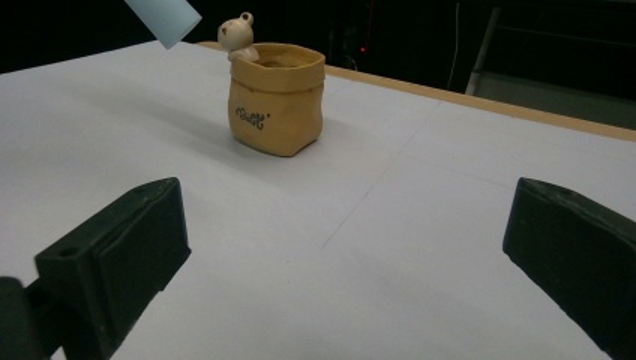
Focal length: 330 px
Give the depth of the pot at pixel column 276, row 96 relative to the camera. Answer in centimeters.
24.9
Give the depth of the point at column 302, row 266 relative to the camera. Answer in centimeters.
18.7
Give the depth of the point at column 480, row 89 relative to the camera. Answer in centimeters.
155.6
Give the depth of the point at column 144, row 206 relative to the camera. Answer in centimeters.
7.1
